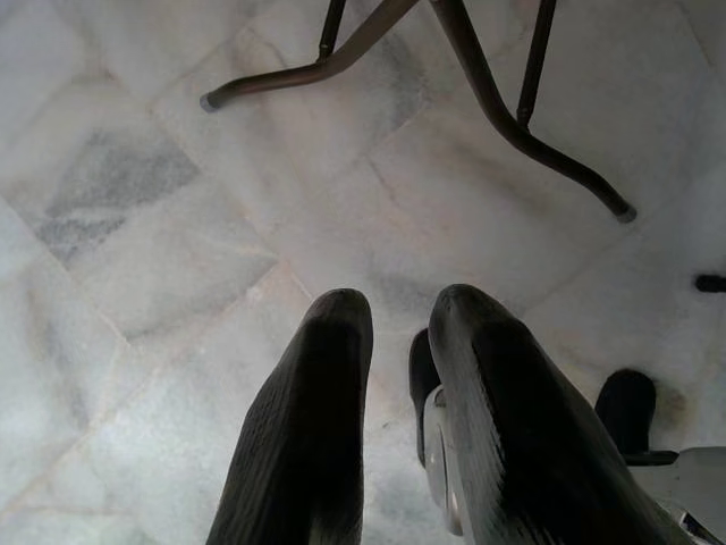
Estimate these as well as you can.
Query: Estimate depth: the pale marble floor at (146,228).
(a) 26.8 in (b) 44.5 in
Result: a
Query: i need the depth for pixel (221,185)
(a) 45.6 in (b) 15.7 in (c) 26.7 in
Result: c
Query: Estimate how far pixel (103,461) lies from pixel (634,242) in the physical scene.
(a) 46.7 in (b) 32.1 in (c) 22.1 in
Result: b
